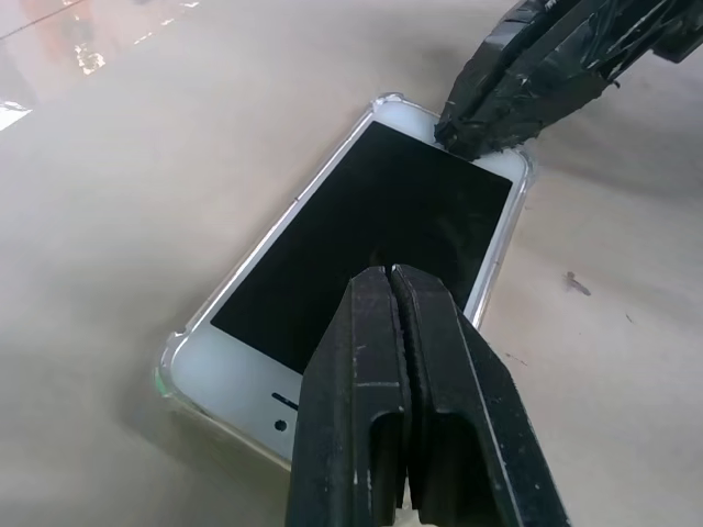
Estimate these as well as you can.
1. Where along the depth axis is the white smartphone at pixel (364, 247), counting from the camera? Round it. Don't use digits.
Eleven centimetres.
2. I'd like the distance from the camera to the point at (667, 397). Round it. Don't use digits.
Ten centimetres.
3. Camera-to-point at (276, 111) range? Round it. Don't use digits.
Thirteen centimetres.
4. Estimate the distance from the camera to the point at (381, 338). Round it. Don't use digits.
Seven centimetres.
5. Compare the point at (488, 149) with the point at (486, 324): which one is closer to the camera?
The point at (486, 324).
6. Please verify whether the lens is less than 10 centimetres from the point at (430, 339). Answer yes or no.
Yes.
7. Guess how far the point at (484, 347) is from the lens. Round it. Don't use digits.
Seven centimetres.
